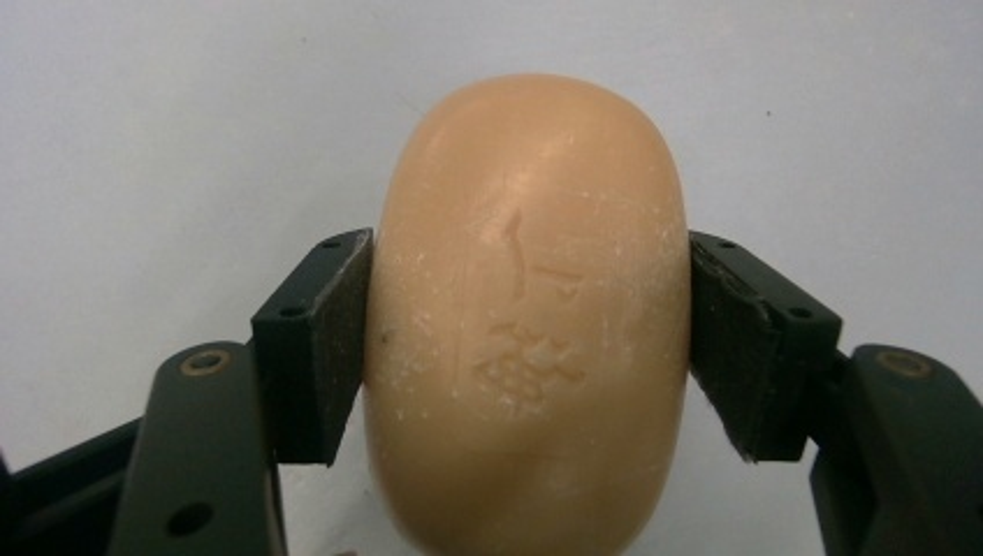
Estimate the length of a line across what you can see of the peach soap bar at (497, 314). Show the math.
True size ≈ 5.3 cm
Edges: (369, 310), (687, 322)
Size in the image = √((687 − 369)² + (322 − 310)²) = 318 px
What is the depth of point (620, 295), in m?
0.077
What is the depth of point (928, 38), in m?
0.158
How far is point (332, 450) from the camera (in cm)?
7.8
